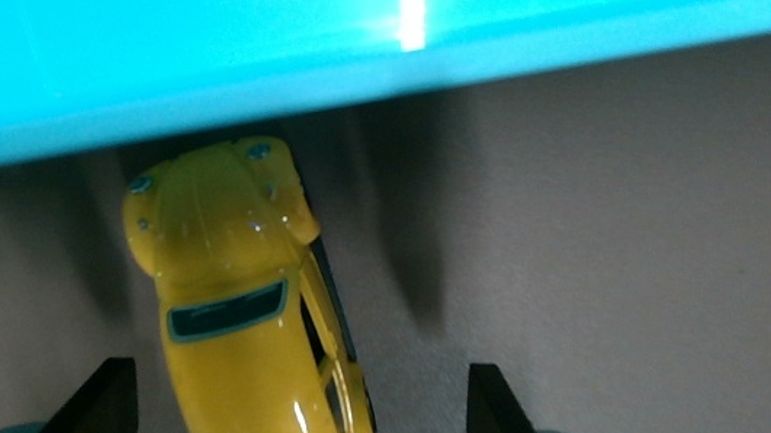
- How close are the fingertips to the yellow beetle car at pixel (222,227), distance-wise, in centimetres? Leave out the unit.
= 5.9
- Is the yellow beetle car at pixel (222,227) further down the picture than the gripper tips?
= no
